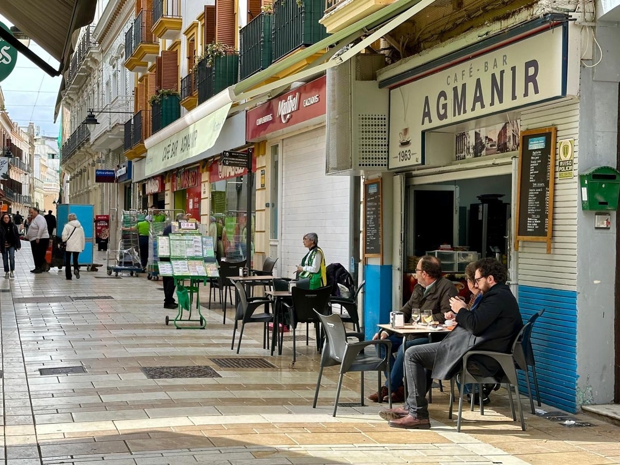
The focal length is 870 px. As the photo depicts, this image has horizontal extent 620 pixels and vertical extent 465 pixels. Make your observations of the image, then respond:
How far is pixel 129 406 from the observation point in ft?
24.4

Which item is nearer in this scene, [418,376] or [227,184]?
[418,376]

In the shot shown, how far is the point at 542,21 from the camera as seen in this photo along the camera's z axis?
24.8 ft

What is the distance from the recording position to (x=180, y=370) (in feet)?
30.5

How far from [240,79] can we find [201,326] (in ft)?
24.7

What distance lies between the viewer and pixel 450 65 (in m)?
9.36

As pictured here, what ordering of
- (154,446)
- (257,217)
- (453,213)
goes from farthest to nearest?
(257,217) → (453,213) → (154,446)

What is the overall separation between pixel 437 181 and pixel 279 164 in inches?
291

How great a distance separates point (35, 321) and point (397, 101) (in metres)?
6.63

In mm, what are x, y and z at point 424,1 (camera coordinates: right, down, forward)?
(1035, -2087, 7885)

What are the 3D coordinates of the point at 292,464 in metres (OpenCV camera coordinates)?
(-0.12, 1.52, 5.73)

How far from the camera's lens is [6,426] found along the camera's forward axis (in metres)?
6.73

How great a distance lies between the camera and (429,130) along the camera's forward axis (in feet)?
32.8

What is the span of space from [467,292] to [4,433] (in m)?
5.56

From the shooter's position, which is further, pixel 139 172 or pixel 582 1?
pixel 139 172

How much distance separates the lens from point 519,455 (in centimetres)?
615

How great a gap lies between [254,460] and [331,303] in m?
5.37

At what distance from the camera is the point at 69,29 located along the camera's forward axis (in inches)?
166

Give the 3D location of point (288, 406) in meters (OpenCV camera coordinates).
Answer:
(-0.19, 1.53, 7.68)

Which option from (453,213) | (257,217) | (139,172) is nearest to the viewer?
(453,213)

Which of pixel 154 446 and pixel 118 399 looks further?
pixel 118 399

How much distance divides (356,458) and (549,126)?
12.3ft

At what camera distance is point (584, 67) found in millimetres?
7551
